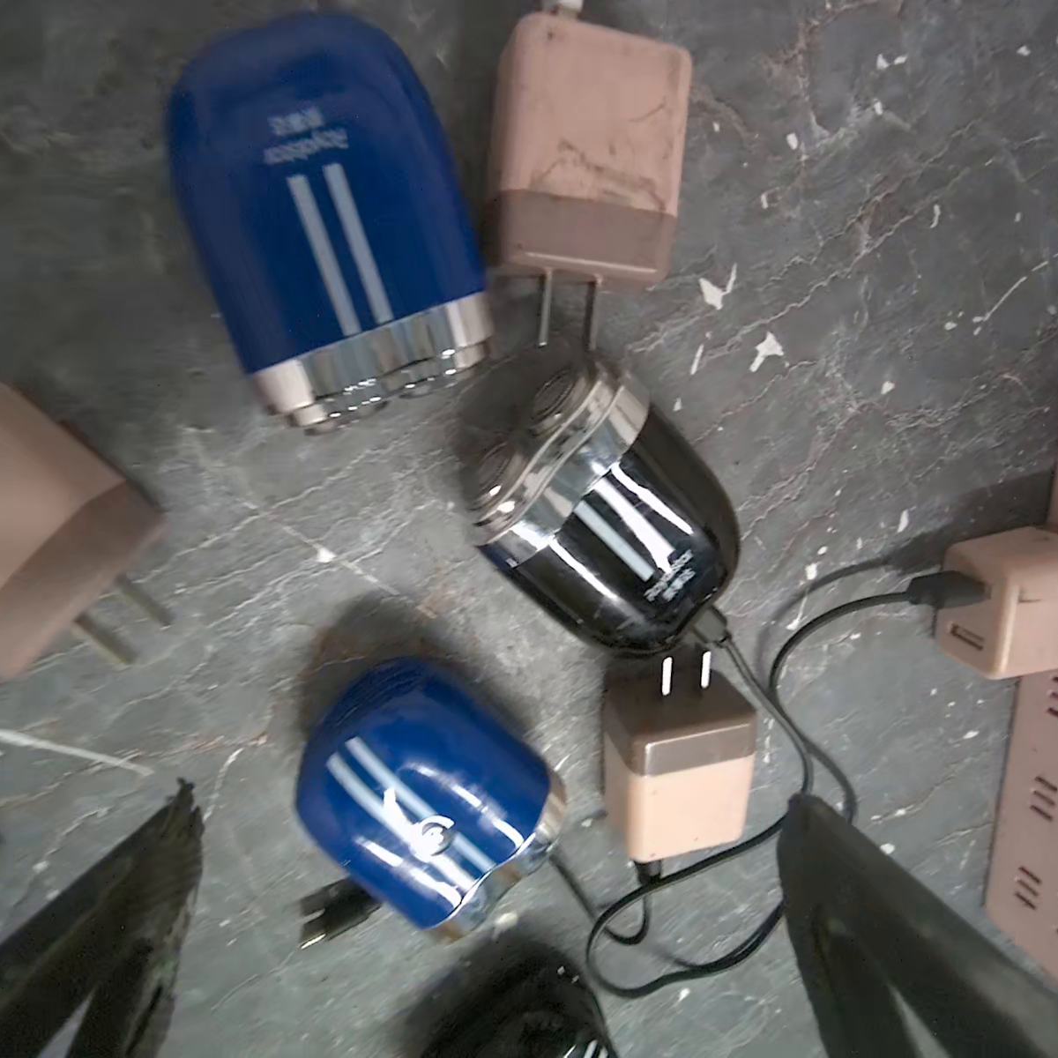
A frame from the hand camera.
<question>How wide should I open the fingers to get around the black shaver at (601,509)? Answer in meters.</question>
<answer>~0.065 meters</answer>
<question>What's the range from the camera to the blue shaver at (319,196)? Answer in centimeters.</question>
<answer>~10.9 centimeters</answer>
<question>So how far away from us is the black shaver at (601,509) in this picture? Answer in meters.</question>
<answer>~0.137 meters</answer>
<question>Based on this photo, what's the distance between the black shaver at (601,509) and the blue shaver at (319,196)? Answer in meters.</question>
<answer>~0.084 meters</answer>
